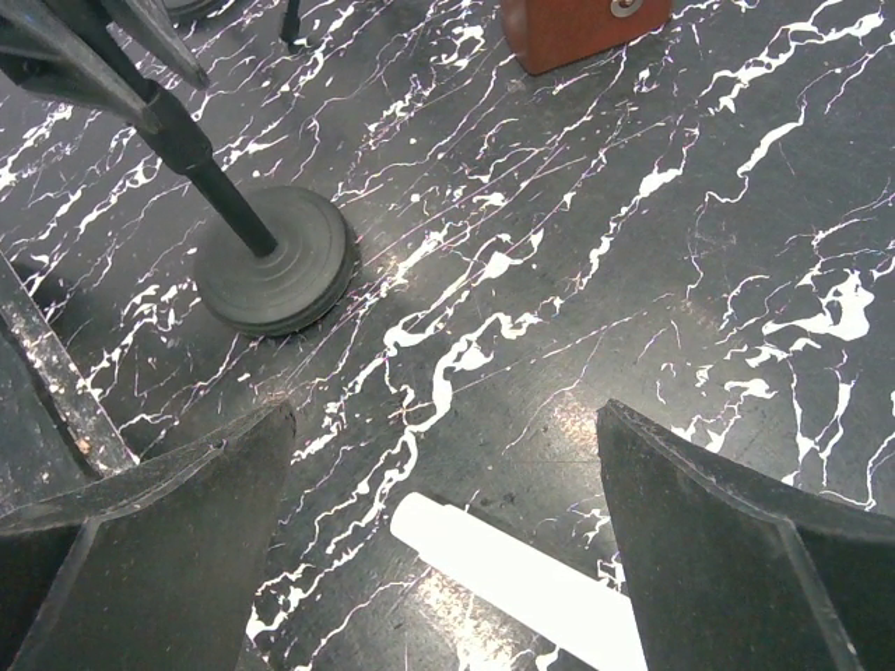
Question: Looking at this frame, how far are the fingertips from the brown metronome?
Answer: 31.2 cm.

